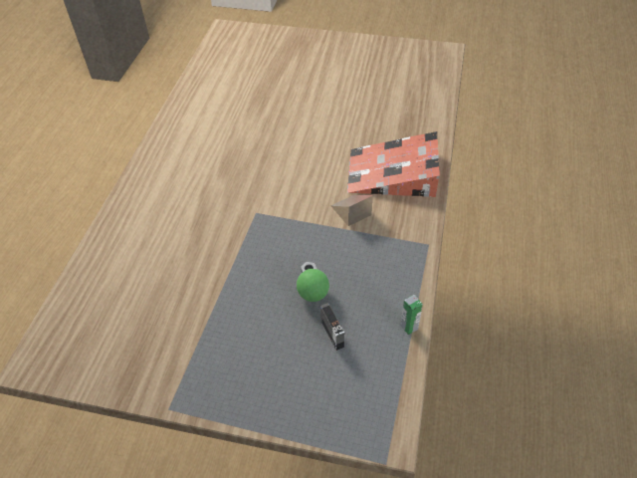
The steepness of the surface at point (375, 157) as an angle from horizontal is 19 deg.
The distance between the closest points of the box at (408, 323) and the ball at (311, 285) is 13 centimetres.
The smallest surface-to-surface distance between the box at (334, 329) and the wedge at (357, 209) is 21 centimetres.
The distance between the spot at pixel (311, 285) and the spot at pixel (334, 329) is 9 centimetres.
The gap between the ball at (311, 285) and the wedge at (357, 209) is 14 centimetres.
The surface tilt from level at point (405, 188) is 90 deg.
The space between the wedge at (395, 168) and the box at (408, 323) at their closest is 29 centimetres.
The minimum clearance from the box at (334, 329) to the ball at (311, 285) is 3 centimetres.
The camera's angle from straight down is 40 deg.
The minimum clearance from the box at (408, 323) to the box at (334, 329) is 10 centimetres.
